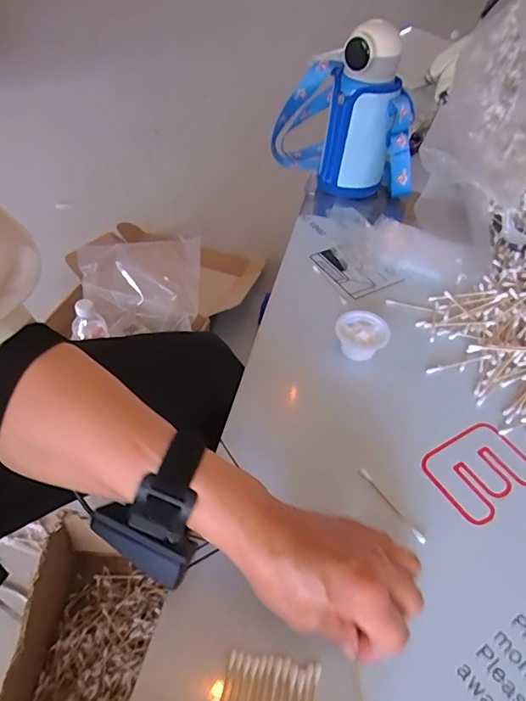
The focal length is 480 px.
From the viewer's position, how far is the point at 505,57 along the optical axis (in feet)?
2.113

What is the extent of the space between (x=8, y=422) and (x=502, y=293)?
1.623 ft

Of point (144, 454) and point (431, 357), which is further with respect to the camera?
point (431, 357)

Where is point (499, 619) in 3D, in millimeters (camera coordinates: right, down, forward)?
(166, 190, 338)

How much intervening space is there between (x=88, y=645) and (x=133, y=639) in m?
0.059

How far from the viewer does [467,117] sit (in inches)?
26.89

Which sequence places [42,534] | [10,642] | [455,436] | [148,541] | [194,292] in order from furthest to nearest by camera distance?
1. [194,292]
2. [42,534]
3. [10,642]
4. [455,436]
5. [148,541]

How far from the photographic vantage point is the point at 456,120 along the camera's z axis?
70.3 cm

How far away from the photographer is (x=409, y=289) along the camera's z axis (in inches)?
22.74

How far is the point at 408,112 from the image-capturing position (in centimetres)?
63.1

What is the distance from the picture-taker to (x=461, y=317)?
0.534m

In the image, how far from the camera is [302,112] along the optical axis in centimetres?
74.9

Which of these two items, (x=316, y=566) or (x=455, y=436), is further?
(x=455, y=436)

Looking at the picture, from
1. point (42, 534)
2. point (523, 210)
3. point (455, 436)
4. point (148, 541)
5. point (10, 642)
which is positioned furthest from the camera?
point (42, 534)

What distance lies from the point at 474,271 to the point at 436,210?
128mm

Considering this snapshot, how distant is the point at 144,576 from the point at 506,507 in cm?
56.2

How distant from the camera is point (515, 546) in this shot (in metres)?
0.374

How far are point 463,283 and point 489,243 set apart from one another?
10.3 centimetres

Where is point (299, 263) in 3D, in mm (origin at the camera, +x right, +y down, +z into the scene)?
(46, -109, 604)

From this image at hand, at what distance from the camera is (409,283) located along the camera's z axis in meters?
0.586

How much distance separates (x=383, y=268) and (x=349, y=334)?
0.496 feet

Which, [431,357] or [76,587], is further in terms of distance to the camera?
[76,587]

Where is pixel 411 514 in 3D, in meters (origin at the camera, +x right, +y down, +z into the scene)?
(0.119, 0.132, 0.385)
